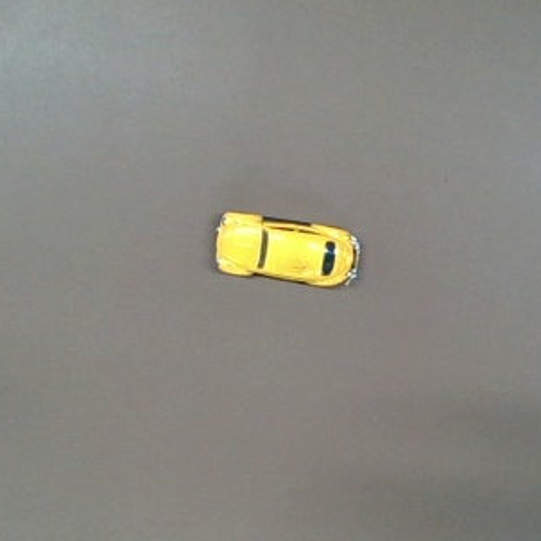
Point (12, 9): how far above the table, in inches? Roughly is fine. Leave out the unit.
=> 0
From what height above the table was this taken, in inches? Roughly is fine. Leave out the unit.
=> 22
